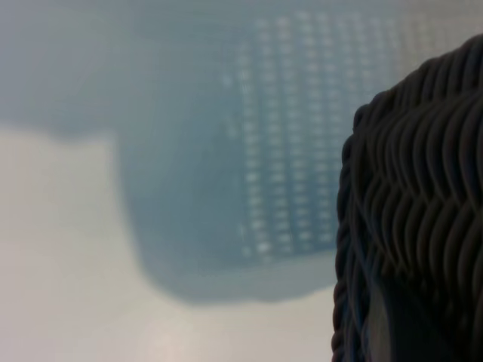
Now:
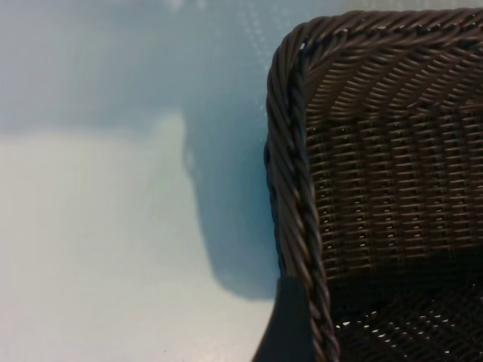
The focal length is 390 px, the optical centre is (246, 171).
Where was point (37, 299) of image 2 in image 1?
[61, 282]
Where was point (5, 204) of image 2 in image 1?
[37, 167]
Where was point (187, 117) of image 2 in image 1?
[254, 95]
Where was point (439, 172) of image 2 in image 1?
out of view
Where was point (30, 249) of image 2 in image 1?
[60, 223]
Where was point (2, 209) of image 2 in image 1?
[33, 173]
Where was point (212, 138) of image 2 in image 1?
[277, 122]
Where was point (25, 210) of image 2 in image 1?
[59, 177]
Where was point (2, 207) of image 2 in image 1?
[33, 170]
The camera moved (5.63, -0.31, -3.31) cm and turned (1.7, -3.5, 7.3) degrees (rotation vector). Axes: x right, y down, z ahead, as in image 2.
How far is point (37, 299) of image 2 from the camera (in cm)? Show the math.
In image 1: (61, 282)
Lens distortion: small
With the camera's turn undone = (61, 282) rotated by (-1.7, 3.5, -7.3) degrees = (104, 312)
Disparity in x = 104 − 37 = 67 px
Pixels from centre = 104 − 246 = -142 px
Depth = (focal length × move right − pixels from centre × move ahead) / disparity = (390 × 5.63 − (-142) × (-3.31)) / 67 = (2195.7 − 470.02) / 67 = 1725.68 / 67 = 25.8 cm
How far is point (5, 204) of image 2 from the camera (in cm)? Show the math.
In image 1: (37, 167)
Lens distortion: small
With the camera's turn undone = (37, 167) rotated by (-1.7, 3.5, -7.3) degrees = (68, 203)
Disparity in x = 68 − 5 = 63 px
Pixels from centre = 68 − 246 = -178 px
Depth = (focal length × move right − pixels from centre × move ahead) / disparity = (390 × 5.63 − (-178) × (-3.31)) / 63 = (2195.7 − 589.18) / 63 = 1606.52 / 63 = 25.5 cm
